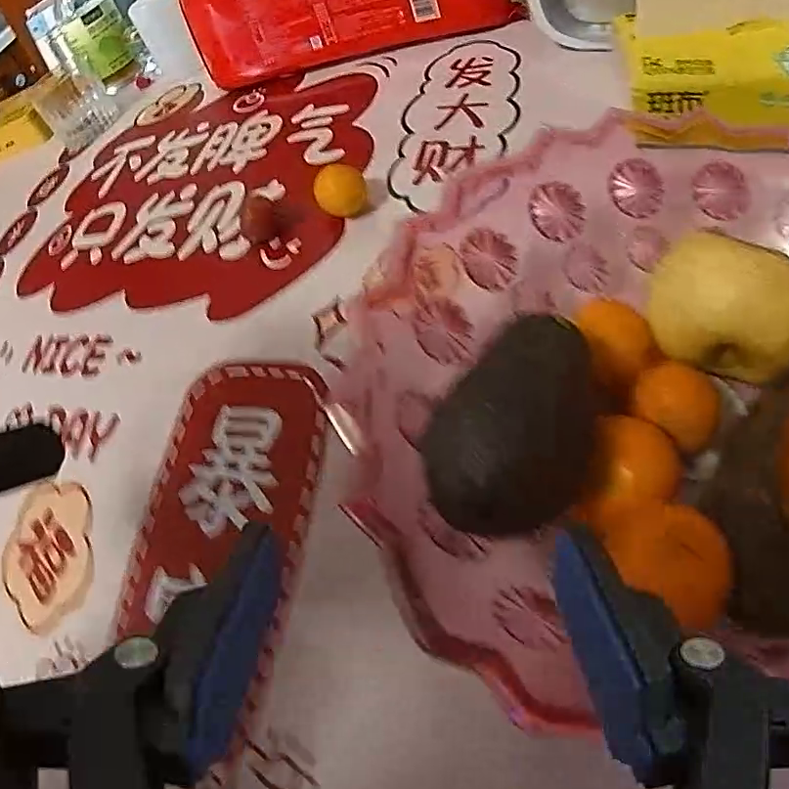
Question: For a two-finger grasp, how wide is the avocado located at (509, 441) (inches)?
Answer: about 2.8in

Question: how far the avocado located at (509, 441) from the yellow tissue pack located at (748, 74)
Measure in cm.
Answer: about 28.9cm

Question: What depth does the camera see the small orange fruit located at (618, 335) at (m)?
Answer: about 0.231m

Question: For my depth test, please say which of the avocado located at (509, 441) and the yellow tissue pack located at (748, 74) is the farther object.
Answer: the yellow tissue pack

